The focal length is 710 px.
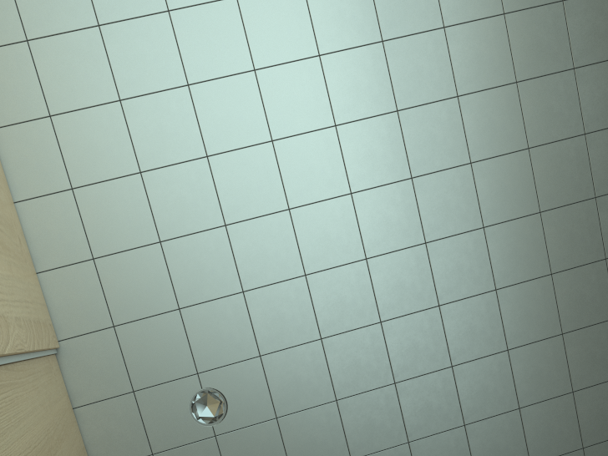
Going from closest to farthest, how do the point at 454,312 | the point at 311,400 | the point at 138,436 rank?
the point at 138,436 → the point at 311,400 → the point at 454,312

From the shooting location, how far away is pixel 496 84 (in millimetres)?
3962

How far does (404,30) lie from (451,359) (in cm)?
161

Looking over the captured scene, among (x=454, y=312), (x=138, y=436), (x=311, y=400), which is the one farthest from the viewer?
(x=454, y=312)

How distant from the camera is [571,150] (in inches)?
158

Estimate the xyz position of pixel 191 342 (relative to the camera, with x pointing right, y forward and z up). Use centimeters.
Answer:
(-54, 342, -53)

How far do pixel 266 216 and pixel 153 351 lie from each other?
849mm

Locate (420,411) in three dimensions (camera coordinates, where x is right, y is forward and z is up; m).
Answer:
(0.62, 3.64, -0.93)

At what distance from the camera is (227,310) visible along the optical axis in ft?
11.4

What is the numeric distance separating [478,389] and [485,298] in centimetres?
47

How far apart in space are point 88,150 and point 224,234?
2.35 ft

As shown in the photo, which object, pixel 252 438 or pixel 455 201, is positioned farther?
pixel 455 201

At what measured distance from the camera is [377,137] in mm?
3783

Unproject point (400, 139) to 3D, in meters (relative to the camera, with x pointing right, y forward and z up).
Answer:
(0.47, 3.81, 0.40)

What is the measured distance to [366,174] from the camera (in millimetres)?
3744

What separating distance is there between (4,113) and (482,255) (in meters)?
2.39

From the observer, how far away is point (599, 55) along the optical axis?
162 inches

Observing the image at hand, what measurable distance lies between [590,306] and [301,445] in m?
1.74

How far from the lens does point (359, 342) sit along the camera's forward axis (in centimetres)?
362

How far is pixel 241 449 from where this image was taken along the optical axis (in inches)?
134

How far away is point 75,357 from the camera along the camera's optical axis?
3.29 metres

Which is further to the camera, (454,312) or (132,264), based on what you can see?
(454,312)

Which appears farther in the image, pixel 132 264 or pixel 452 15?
pixel 452 15
